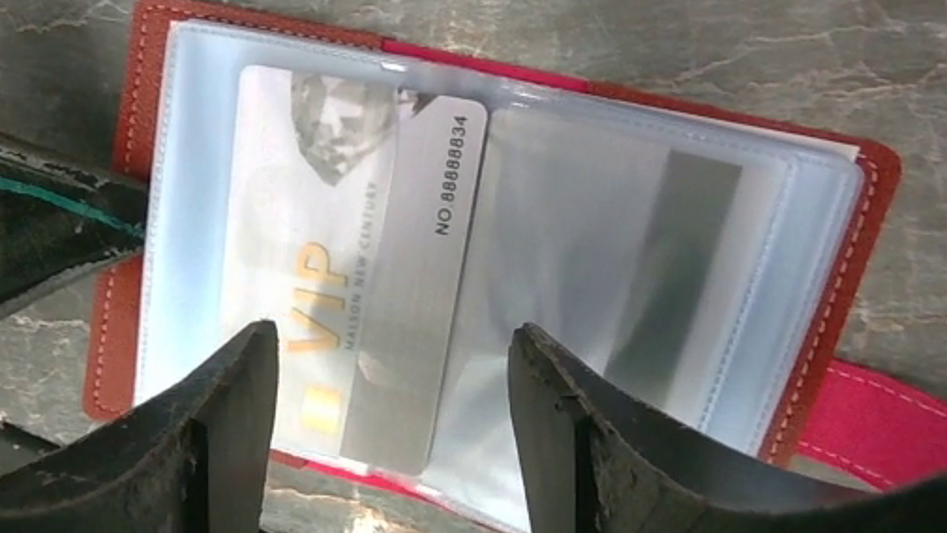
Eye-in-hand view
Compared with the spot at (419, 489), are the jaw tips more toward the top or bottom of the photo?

top

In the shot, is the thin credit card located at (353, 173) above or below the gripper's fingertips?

above

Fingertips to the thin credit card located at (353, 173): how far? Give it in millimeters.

37

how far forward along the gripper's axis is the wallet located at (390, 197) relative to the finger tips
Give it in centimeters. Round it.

3

